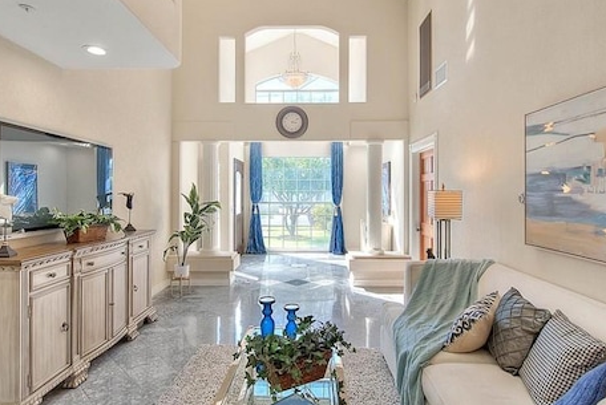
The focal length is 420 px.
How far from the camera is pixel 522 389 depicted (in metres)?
2.14

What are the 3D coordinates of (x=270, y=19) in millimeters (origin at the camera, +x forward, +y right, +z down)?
(6290, -503, -2815)

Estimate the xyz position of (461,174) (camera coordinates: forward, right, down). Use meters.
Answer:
(4.20, 1.53, -0.28)

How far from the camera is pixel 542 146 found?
2689 millimetres

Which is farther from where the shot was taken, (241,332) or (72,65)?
(241,332)

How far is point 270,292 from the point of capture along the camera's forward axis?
237 inches

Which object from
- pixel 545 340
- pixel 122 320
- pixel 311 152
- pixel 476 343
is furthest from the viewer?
pixel 311 152

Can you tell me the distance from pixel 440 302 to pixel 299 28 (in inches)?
188

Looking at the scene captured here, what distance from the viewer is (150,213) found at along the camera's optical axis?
558 centimetres

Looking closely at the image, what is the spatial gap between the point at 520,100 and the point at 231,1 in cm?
479

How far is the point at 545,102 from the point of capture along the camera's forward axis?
270 centimetres

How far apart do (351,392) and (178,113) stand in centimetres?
478

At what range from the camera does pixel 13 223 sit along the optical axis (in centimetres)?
290

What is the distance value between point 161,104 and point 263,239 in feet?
15.5

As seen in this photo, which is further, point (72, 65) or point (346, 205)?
point (346, 205)

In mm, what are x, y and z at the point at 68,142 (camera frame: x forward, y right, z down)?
(3512, -2023, -517)

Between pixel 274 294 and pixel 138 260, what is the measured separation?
7.24 ft

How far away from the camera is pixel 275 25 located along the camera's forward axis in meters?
6.30

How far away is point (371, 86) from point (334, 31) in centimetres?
103

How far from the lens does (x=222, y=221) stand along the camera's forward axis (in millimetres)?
7917

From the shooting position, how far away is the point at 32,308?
2609mm

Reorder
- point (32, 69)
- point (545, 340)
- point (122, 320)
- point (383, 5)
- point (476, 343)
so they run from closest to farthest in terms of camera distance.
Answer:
point (545, 340), point (476, 343), point (32, 69), point (122, 320), point (383, 5)

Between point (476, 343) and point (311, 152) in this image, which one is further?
point (311, 152)
